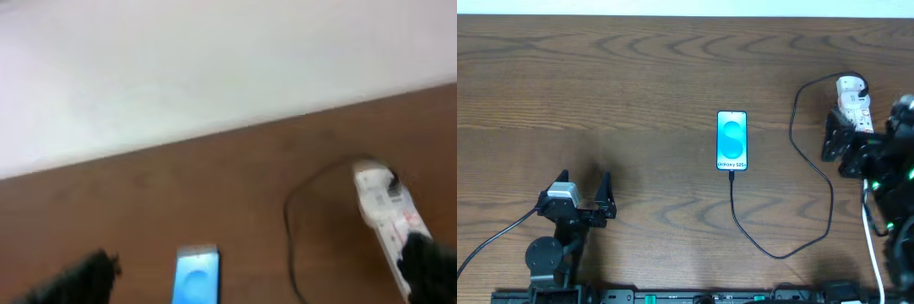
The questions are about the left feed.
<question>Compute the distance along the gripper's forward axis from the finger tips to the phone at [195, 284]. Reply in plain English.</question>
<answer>The along-axis distance from the fingertips to the phone at [195, 284] works out to 24.9 centimeters.</answer>
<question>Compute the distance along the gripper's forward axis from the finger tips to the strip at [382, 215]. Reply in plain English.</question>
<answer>The along-axis distance from the fingertips to the strip at [382, 215] works out to 26.4 centimeters.</answer>
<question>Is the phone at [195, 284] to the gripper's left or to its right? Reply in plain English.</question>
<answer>To grasp the phone at [195, 284], the jaws have to slide left.</answer>
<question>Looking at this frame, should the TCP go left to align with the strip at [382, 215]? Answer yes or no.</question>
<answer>No.</answer>
